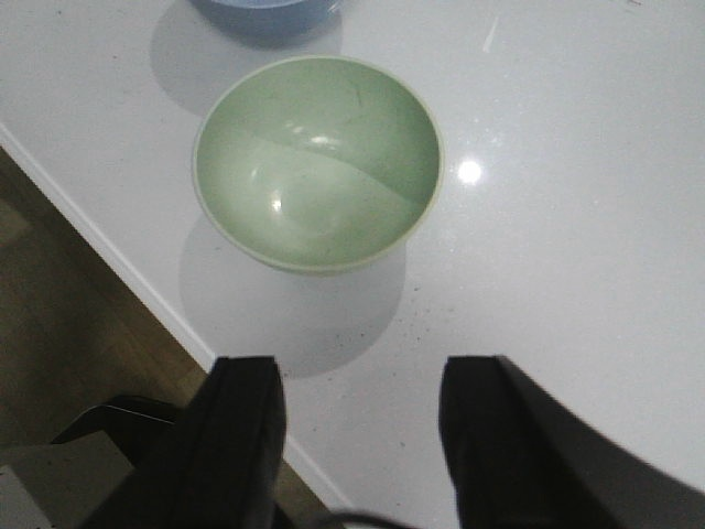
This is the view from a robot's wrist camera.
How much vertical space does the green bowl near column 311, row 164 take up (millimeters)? 64 mm.
